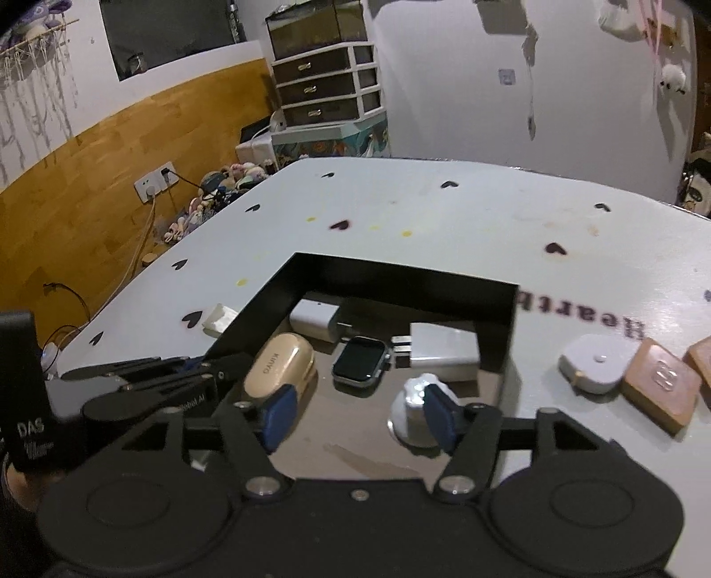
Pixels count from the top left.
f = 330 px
Measured from the camera, the point at (242, 175) is 43.6 inches away.
Measured from the camera, the point at (230, 81) is 41.9 inches away.
Measured from the camera, the point at (393, 41) is 35.7 inches away.
Measured from the camera, the point at (326, 554) is 1.6 inches away.
Measured from the camera, the point at (116, 196) is 33.3 inches away.
Measured from the camera, the point at (576, 371) is 8.5 inches away.
From where the picture was taken, the point at (111, 108) is about 27.9 inches away.
